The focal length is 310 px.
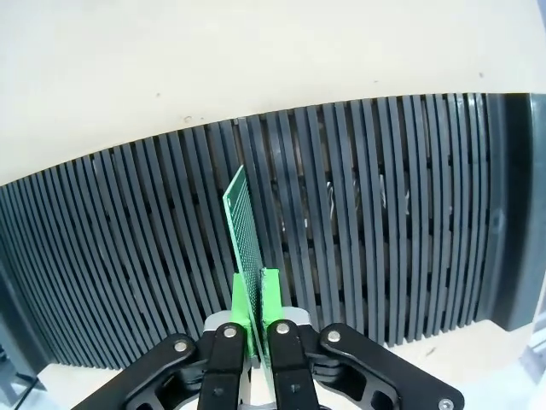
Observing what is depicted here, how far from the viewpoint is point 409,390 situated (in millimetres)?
70

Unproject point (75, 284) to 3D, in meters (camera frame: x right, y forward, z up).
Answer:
(-0.152, 0.197, -0.055)

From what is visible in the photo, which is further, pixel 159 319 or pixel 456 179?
pixel 159 319

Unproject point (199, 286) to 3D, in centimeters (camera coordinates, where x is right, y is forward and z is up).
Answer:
(-4.9, 19.2, -4.8)

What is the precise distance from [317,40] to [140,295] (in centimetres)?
20.5

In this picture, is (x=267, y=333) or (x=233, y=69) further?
(x=233, y=69)

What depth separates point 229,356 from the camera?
88mm

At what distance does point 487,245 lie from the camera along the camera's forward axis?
0.18 m

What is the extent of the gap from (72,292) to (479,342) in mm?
366

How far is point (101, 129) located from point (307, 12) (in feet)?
0.52

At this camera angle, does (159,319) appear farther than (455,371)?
No

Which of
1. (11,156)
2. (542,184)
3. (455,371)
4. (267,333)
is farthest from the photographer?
(455,371)

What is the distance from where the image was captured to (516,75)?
0.16 m

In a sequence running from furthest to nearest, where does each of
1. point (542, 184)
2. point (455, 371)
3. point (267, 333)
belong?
1. point (455, 371)
2. point (542, 184)
3. point (267, 333)

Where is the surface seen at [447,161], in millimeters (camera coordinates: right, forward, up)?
(105, 167, 31)

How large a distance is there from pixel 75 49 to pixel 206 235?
0.17 metres

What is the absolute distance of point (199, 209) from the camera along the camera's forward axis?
18.3 centimetres

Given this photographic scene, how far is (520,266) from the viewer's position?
166 mm

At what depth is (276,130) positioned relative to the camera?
0.17m

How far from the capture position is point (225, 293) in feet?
0.64

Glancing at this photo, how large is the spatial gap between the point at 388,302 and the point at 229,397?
155mm

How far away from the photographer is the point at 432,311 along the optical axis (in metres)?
0.20

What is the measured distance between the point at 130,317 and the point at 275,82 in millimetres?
192
